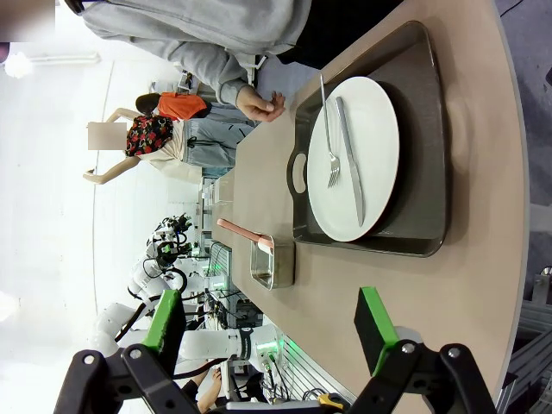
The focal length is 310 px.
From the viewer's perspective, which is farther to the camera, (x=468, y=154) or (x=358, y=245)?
(x=358, y=245)

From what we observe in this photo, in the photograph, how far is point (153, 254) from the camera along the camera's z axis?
1.218 m

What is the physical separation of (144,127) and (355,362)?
1.880 meters

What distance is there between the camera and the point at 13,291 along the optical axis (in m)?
3.732

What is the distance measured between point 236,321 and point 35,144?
14.805 ft

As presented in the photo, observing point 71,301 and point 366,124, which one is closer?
point 366,124

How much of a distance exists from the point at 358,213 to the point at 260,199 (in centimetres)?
55.0

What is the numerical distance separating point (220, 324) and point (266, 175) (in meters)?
1.756

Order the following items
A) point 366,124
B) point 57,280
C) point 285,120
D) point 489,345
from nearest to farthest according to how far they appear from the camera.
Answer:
point 489,345
point 366,124
point 285,120
point 57,280

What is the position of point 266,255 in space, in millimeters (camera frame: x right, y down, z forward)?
(-29, 115, 838)

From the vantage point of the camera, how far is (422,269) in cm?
34.5

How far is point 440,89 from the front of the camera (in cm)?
29.9

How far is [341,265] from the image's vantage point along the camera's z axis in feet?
1.700

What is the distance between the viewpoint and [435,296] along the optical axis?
1.047ft

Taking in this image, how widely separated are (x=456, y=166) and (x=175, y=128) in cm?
190.3

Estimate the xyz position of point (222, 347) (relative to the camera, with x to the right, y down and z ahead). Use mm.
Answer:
(-198, 492, 1066)

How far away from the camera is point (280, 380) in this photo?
108.4cm

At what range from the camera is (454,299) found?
293mm

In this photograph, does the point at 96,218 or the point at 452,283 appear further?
the point at 96,218

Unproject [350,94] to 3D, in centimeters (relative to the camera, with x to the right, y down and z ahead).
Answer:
(11.9, -19.1, 47.0)

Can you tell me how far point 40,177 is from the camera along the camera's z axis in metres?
4.038

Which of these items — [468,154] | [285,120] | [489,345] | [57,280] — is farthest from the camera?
[57,280]

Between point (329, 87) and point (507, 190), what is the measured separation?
1.229ft
